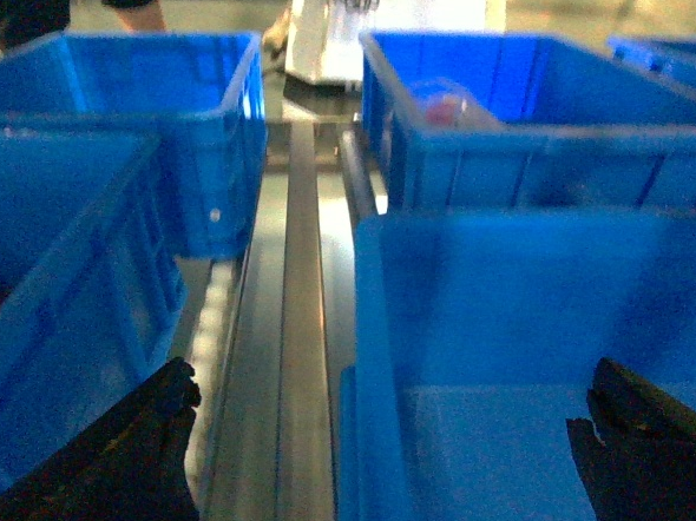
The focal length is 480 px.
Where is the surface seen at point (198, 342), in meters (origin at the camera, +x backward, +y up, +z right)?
(-0.437, -0.075, -0.137)

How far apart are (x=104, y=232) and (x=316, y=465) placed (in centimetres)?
20.9

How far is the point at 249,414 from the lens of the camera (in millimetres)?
387

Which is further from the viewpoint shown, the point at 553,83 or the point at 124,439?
the point at 553,83

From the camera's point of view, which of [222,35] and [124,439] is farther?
[222,35]

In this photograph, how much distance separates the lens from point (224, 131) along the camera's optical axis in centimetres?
45.3

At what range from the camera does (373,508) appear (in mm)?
153

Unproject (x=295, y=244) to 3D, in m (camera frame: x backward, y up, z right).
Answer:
(-0.526, 0.018, -0.057)

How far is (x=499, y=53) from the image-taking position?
2.701ft

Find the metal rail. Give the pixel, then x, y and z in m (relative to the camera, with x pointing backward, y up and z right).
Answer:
(300,330), at (-0.419, -0.062, -0.042)

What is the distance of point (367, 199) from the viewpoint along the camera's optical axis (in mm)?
706

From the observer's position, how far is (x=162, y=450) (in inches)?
3.23

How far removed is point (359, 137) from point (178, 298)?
20.69 inches

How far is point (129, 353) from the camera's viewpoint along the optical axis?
0.35 meters

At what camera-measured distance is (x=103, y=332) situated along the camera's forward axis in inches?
12.05

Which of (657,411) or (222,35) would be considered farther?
(222,35)

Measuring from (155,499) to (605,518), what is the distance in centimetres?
8.4

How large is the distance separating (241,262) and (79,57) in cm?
50.1
